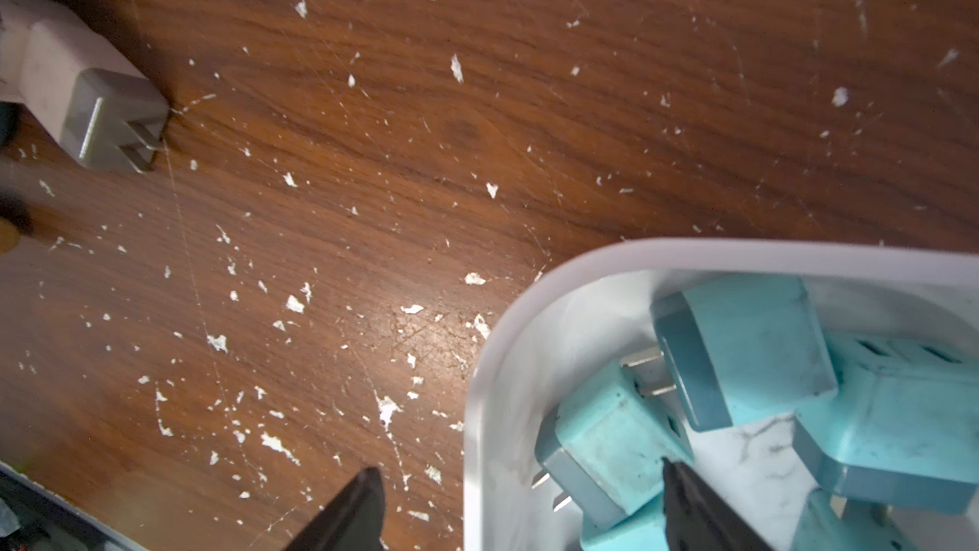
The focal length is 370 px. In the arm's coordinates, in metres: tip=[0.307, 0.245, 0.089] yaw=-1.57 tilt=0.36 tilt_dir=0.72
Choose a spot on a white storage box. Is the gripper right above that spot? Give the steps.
White storage box: at (595, 311)
Going straight down, the gripper lands at: (543, 367)
Offset right in the image ≈ 0.021 m
Offset up in the image ≈ 0.027 m
Image right, in the arm's axes = (cos(yaw), sin(yaw)) = (cos(-1.57), sin(-1.57)) = (0.001, -1.000)
Image up, in the arm's axes = (-sin(yaw), cos(yaw)) = (1.000, 0.001)
Move = offset right × image right + offset up × image up = 0.021 × (0.001, -1.000) + 0.027 × (1.000, 0.001) = (0.027, -0.021) m
Goal = tip + move = (0.307, 0.245) + (0.027, -0.021) = (0.334, 0.224) m
Length of the move = √(0.027² + (-0.021)²) = 0.034 m
Lined up (within 0.02 m)? 0.034 ≥ 0.02, so no
